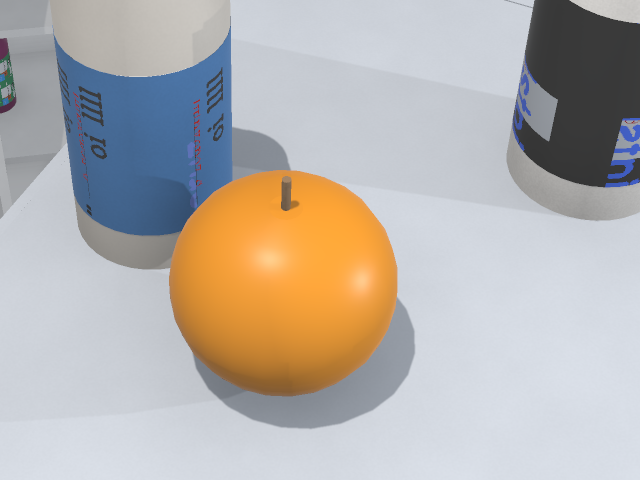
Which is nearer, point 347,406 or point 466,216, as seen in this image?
point 347,406

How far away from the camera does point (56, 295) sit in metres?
0.413

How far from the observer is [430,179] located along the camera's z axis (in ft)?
1.491

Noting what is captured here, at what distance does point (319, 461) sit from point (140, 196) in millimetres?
93

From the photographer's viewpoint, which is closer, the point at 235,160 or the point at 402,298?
the point at 402,298

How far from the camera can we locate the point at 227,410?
385 millimetres

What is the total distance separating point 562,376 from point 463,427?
0.036 m

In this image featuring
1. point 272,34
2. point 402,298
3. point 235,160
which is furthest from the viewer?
point 272,34

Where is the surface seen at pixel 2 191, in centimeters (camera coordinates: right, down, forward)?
(-40.6, -6.2, 175.5)

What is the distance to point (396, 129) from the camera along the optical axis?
0.471m

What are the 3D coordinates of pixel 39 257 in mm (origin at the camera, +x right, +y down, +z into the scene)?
(-86, 5, 423)

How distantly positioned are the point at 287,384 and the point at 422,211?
102mm

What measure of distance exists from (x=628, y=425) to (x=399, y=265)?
0.282 ft

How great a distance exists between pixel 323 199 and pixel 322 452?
7.0 centimetres

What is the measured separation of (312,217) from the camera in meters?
0.359

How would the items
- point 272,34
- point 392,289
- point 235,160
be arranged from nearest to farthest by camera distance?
point 392,289 → point 235,160 → point 272,34

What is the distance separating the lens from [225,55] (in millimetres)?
384

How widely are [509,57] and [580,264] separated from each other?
0.340 ft

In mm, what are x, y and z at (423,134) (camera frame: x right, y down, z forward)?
(35, -36, 470)

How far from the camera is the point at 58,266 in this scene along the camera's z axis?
1.381ft

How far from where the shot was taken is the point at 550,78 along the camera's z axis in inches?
16.36

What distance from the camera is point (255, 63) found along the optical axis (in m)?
0.493
